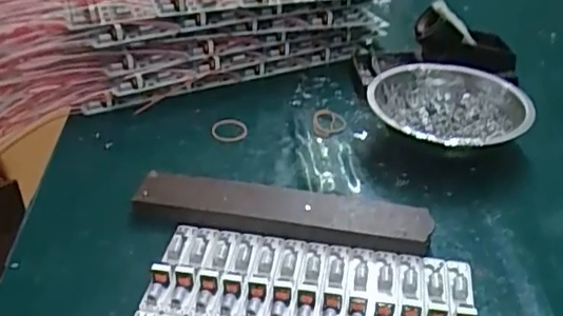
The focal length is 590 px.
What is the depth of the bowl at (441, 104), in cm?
46.9
